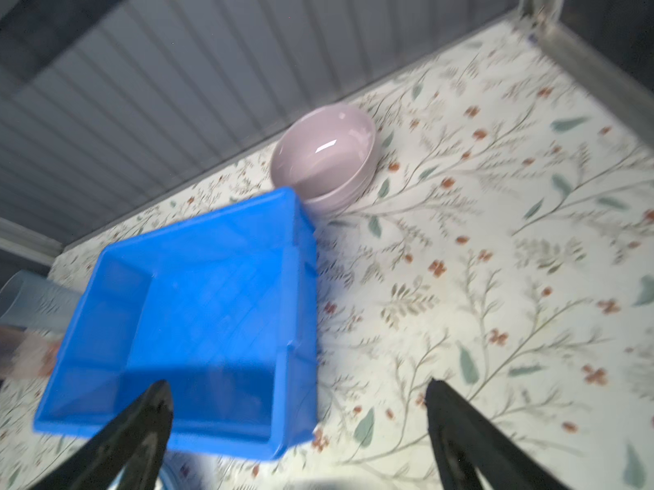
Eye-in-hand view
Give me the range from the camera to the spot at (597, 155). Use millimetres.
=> Around 301 mm
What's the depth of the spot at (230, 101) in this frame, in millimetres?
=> Around 492 mm
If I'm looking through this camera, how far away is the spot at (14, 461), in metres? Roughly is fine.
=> Around 0.43 m
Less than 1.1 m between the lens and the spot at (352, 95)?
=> Yes
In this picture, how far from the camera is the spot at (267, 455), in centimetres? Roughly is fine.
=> Around 20 cm
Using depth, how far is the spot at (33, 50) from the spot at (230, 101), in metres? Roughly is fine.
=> Around 0.29 m
